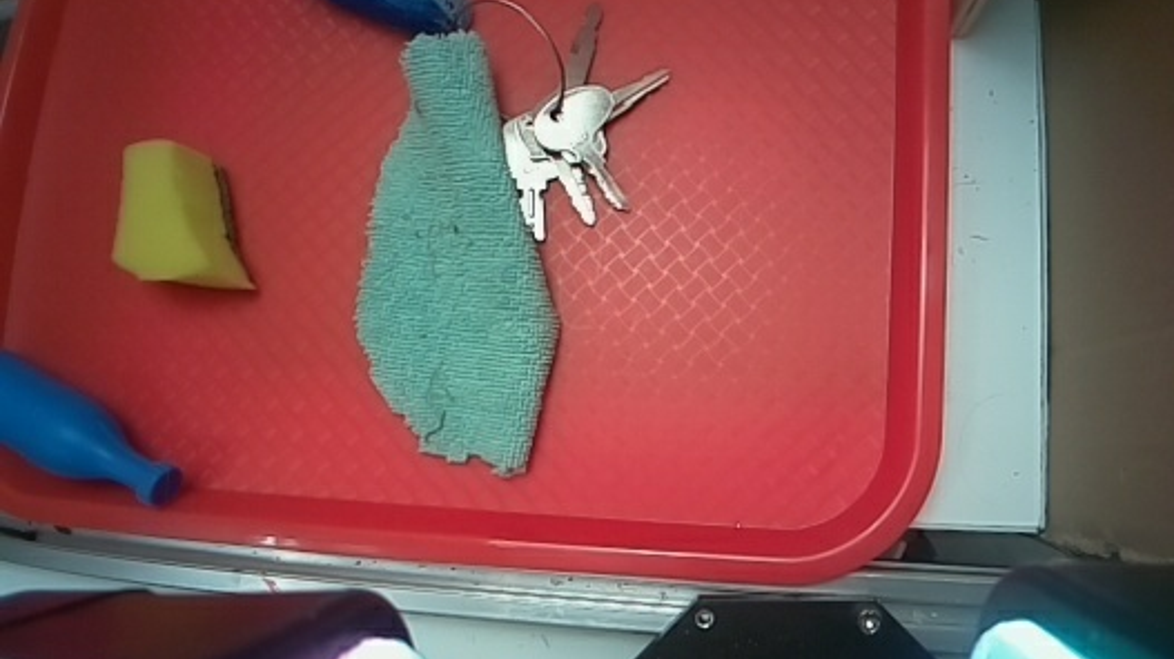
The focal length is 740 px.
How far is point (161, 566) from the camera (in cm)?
29.2
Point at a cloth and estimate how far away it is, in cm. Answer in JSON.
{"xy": [457, 283], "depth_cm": 29.0}
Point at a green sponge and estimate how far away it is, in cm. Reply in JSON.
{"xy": [179, 217], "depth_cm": 27.2}
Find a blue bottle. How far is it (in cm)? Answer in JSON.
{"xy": [79, 428], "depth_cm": 27.4}
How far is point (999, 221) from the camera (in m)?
0.301
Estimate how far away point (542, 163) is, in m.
0.296
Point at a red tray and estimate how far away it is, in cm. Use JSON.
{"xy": [903, 272], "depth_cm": 29.3}
